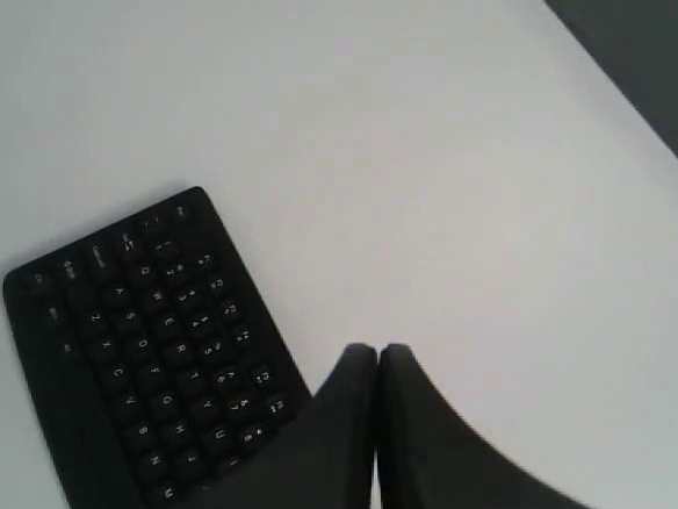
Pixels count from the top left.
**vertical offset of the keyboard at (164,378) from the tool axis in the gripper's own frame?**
down 0.115 m

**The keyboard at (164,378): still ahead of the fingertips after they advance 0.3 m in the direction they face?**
no

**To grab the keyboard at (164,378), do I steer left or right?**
left

